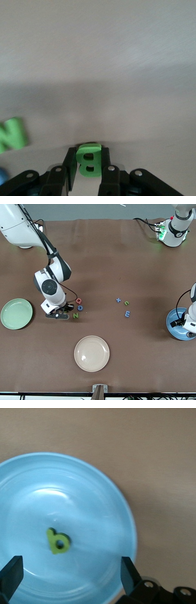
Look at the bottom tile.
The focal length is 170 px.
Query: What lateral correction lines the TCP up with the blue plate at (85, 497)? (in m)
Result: Around 0.014 metres right.
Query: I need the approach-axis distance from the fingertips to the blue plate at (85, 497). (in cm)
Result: I'd say 3.1 centimetres.
